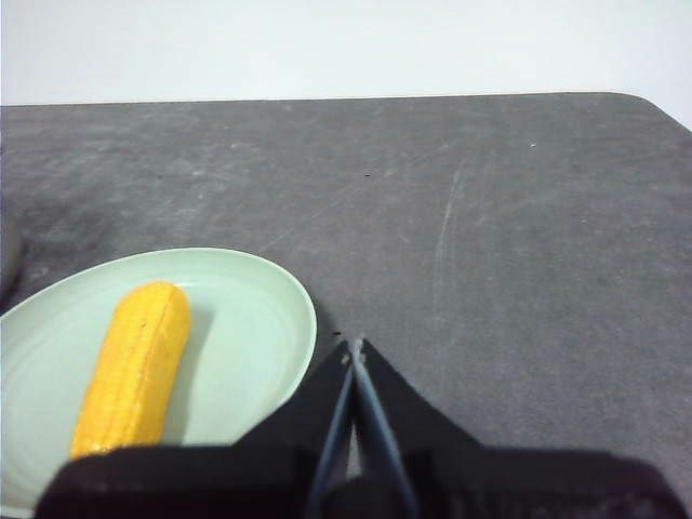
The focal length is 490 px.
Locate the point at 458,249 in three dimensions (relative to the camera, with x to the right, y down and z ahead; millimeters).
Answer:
(83, -7, 387)

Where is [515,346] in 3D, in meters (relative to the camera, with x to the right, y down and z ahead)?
(0.097, 0.054, 0.296)

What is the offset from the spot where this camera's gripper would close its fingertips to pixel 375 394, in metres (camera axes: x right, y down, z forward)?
(0.003, -0.002, -0.025)

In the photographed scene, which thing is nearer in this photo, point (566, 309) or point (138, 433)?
point (138, 433)

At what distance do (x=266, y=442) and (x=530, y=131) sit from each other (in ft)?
1.943

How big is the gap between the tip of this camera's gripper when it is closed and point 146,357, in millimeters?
166

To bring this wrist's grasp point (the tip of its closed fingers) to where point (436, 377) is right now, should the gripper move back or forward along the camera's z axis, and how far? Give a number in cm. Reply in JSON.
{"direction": "forward", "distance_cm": 15.6}

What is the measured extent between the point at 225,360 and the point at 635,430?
0.223 m

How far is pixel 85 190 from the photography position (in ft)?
1.661

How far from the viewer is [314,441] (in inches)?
3.15

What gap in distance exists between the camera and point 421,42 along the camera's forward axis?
2.289 feet

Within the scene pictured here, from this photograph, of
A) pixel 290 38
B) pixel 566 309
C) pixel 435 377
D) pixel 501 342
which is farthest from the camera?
pixel 290 38

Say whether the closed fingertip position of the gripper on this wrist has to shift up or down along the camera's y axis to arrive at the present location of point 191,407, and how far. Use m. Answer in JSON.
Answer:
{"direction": "down", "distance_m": 0.051}

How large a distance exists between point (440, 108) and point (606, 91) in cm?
24.7

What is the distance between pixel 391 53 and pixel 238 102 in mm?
244

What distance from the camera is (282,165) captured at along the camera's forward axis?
54.1 cm

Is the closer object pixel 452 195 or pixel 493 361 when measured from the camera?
pixel 493 361

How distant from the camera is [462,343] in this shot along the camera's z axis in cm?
30.0

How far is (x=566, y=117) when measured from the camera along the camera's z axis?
0.631m

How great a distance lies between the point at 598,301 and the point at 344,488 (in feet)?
0.966

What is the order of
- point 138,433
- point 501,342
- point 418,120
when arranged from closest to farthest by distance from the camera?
point 138,433, point 501,342, point 418,120

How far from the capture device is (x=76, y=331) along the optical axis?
31.4cm

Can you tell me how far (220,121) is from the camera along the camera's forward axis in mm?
678

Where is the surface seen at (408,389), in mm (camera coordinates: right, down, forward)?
(11, 27, 100)

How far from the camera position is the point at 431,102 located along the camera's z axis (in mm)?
711

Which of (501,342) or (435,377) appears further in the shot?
(501,342)

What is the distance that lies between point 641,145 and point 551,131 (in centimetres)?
9.7
